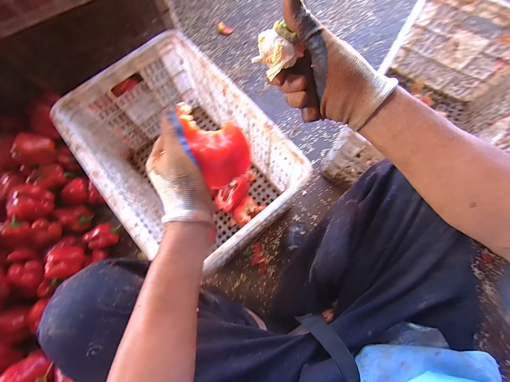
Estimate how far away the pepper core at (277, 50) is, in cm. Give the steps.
Edges: (251, 63), (294, 32)
Real span ≈ 6.1 cm
Span in the image = √((294 - 251)² + (63 - 32)²) = 53 px
Focal length ≈ 230 px
Depth = focal length · real span / span in the image = 230 · 6.1 / 53 = 26.5 cm
